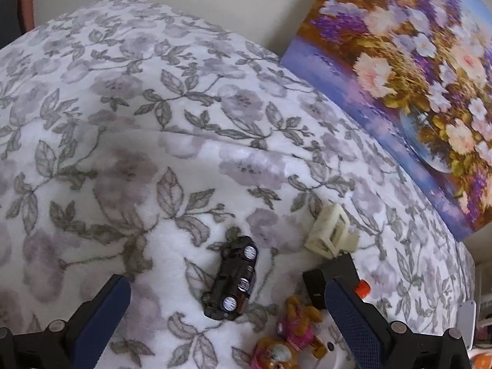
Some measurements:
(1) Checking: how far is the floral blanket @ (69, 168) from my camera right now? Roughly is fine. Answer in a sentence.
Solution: Along the camera's viewing axis, the floral blanket @ (69, 168) is 8 in out.
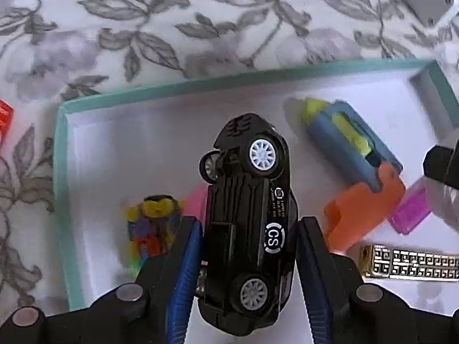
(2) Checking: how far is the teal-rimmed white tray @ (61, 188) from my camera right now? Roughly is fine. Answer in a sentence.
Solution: Along the camera's viewing axis, the teal-rimmed white tray @ (61, 188) is 7 in out.
